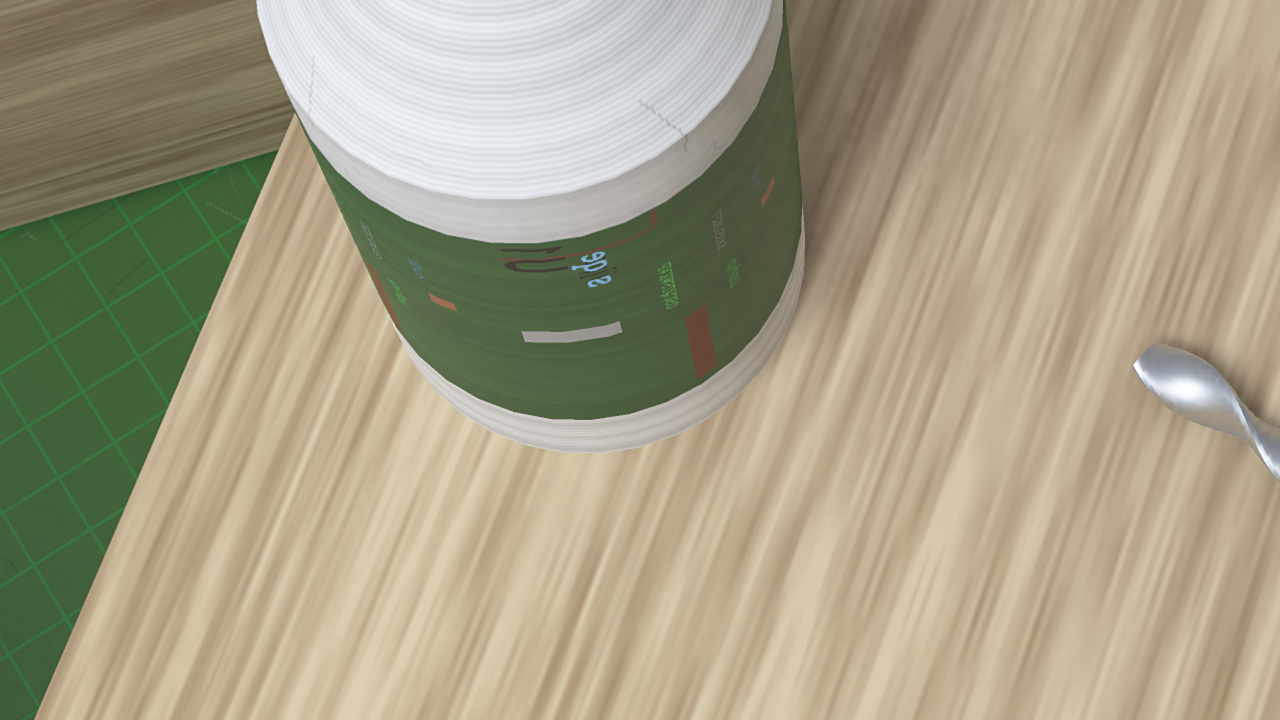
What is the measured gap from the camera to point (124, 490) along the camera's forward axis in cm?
72.4

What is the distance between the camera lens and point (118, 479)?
725 mm

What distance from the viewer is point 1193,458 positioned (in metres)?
0.420

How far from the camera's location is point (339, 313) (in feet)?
1.434

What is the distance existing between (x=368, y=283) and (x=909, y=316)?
0.076 metres

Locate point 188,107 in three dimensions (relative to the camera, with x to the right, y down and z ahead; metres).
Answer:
(-0.104, -0.058, 0.713)

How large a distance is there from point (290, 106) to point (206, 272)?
46 millimetres

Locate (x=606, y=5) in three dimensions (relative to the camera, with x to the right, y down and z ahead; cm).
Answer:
(-0.4, -3.8, 32.9)

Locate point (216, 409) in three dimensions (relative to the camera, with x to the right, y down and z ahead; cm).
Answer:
(-5.9, 0.7, 43.4)

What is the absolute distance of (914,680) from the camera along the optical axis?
0.413 metres

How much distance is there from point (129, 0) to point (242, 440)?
25.0 centimetres

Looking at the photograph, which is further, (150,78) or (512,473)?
(150,78)

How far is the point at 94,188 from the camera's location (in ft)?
2.421

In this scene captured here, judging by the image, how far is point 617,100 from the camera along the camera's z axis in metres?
0.335

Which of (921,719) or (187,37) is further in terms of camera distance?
(187,37)

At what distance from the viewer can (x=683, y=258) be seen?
0.371 meters

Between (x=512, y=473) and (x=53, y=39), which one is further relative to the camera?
(x=53, y=39)

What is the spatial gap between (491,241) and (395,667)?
88 mm

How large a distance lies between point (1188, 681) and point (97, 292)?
39.2 cm

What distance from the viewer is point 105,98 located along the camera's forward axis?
2.290ft
